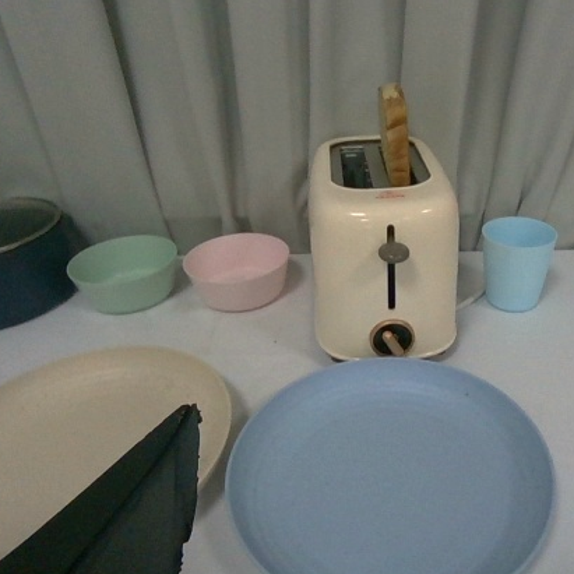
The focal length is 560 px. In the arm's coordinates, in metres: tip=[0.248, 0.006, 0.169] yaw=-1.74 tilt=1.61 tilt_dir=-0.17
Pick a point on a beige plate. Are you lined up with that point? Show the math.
Beige plate: at (53, 451)
Going straight down, the gripper lands: below the picture
Error right in the picture ≈ -0.256 m
Error up in the picture ≈ 0.242 m
Picture right, in the arm's axes = (cos(yaw), sin(yaw)) = (cos(-1.74), sin(-1.74)) = (-0.168, -0.986)
Picture up, in the arm's axes = (-sin(yaw), cos(yaw)) = (0.986, -0.168)
Move = error right × picture right + error up × picture up = -0.256 × (-0.168, -0.986) + 0.242 × (0.986, -0.168) = (0.282, 0.212) m
Target = tip + move = (0.248, 0.006) + (0.282, 0.212) = (0.530, 0.218) m
Length of the move = √(0.282² + 0.212²) = 0.353 m
Lined up (within 0.02 m)? 0.353 ≥ 0.02, so no
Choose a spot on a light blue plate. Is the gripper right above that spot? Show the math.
Light blue plate: at (390, 478)
Going straight down, the gripper lands: below the picture
Error right in the picture ≈ 0.006 m
Error up in the picture ≈ 0.215 m
Picture right, in the arm's axes = (cos(yaw), sin(yaw)) = (cos(-1.74), sin(-1.74)) = (-0.168, -0.986)
Picture up, in the arm's axes = (-sin(yaw), cos(yaw)) = (0.986, -0.168)
Move = error right × picture right + error up × picture up = 0.006 × (-0.168, -0.986) + 0.215 × (0.986, -0.168) = (0.211, -0.042) m
Target = tip + move = (0.248, 0.006) + (0.211, -0.042) = (0.459, -0.036) m
Length of the move = √(0.211² + (-0.042)²) = 0.215 m
Lined up (within 0.02 m)? 0.215 ≥ 0.02, so no
